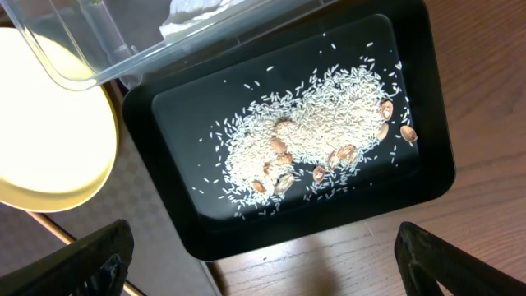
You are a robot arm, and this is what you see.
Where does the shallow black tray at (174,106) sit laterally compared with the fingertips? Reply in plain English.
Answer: From here, 9.0 cm to the left.
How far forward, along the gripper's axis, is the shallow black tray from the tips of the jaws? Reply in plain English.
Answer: 19.4 cm from the fingertips.
